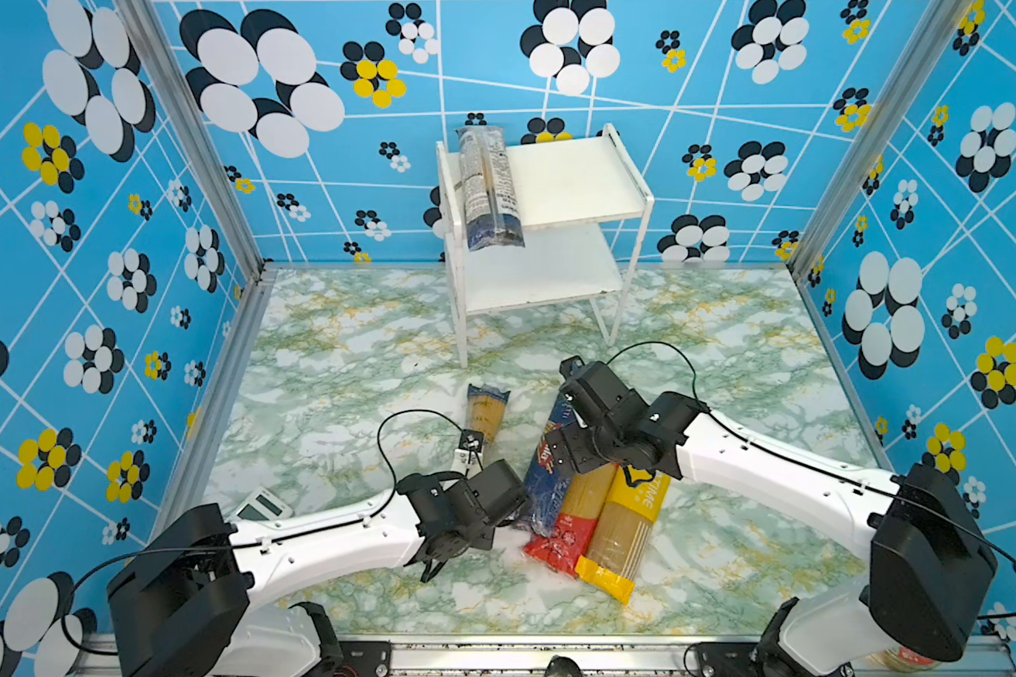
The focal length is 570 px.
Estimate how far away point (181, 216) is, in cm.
99.9
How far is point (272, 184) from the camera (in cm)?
111.1
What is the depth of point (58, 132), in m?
0.718
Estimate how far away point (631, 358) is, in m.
1.075
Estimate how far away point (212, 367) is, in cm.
111.4
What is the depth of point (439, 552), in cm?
58.6
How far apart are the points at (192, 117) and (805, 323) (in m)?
1.202
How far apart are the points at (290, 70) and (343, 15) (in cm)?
13.4
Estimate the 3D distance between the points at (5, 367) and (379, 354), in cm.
55.2
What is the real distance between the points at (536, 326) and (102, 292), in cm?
72.1
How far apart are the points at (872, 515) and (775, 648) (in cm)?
30.0
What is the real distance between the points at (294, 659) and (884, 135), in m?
1.174
